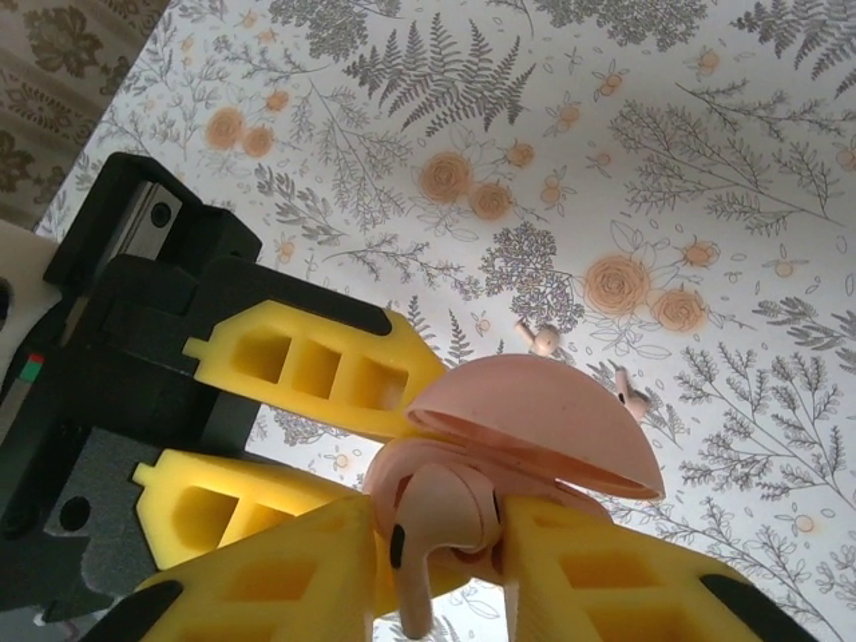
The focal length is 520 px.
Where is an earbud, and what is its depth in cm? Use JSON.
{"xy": [447, 507], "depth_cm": 8.6}
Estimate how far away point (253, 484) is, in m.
0.097
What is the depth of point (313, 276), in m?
0.414
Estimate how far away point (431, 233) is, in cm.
38.9
